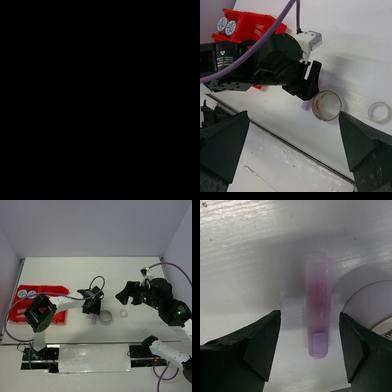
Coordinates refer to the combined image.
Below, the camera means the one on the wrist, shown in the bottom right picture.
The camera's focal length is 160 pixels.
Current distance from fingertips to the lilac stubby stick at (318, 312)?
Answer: Around 10 mm to the lilac stubby stick at (318, 312).
